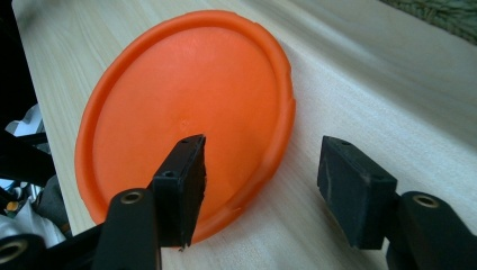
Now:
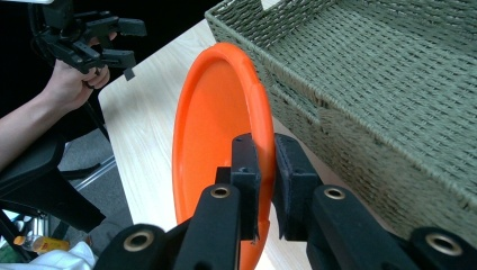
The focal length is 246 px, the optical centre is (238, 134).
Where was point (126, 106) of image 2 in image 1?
[47, 5]
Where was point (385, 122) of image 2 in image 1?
out of view
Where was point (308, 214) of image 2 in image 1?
on the gripper
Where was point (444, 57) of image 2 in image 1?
out of view
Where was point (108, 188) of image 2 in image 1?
hidden
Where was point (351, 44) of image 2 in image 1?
out of view
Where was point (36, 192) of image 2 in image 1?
out of view
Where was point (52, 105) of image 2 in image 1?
out of view
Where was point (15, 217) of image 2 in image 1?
[11, 185]
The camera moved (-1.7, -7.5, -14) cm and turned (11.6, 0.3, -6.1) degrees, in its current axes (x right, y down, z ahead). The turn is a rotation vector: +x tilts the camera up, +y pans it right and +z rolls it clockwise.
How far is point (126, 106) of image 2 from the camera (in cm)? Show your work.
Match in image 1: (47, 5)
Lens distortion: small
Corrected for the turn = (47, 5) rotated by (-11.6, -0.3, 6.1) degrees = (72, 45)
Parallax in y = 45 - 106 = -61 px
Pixels from centre = 45 - 134 = -89 px
Depth = (focal length * move down - pixels from centre * move ahead) / parallax = (246 * (-7.5) - (-89) * (-14)) / (-61) = (-1845 - 1246) / (-61) = -3091 / (-61) = 50.7 cm
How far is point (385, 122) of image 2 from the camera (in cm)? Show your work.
Match in image 1: out of view, so can't triangulate
Depth by eye ~ 29.2 cm
